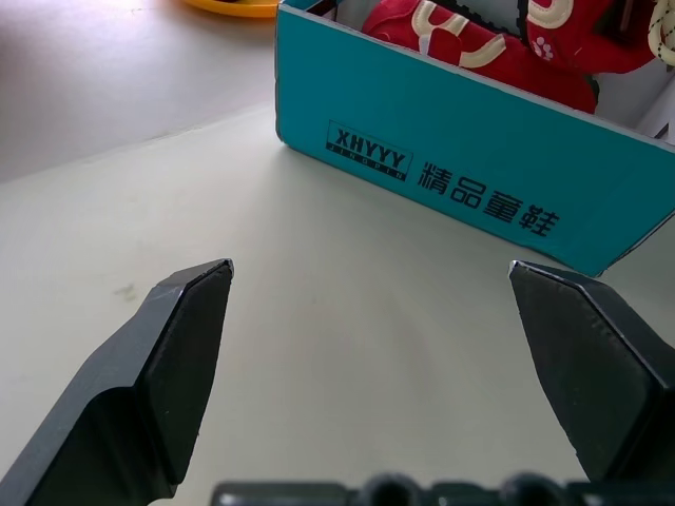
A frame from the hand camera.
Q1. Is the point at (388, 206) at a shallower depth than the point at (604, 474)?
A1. no

